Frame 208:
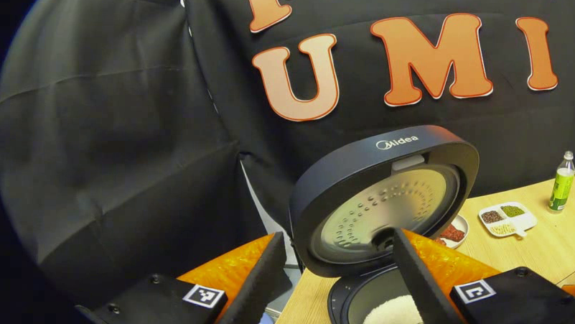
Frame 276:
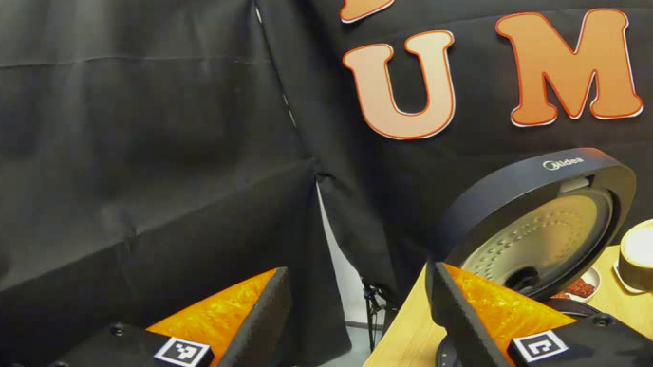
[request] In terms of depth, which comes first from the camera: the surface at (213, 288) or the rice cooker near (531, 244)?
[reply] The rice cooker near (531, 244) is nearer.
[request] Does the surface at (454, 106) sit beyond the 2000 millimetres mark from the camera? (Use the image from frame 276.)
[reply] nope
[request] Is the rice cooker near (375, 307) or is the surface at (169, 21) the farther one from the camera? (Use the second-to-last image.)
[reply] The surface at (169, 21), I'd say.
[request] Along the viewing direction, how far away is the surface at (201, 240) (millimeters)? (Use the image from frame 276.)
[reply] The depth is 662 millimetres.
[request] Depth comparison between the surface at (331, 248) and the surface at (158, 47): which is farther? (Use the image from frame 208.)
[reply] The surface at (158, 47).
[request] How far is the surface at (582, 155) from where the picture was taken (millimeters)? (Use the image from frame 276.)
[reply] Around 181 millimetres.
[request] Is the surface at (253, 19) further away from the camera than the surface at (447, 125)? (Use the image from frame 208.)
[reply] yep
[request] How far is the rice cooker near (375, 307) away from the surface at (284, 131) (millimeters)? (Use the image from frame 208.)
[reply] That's roughly 783 millimetres.
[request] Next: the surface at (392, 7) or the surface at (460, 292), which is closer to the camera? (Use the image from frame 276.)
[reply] Closer: the surface at (460, 292)
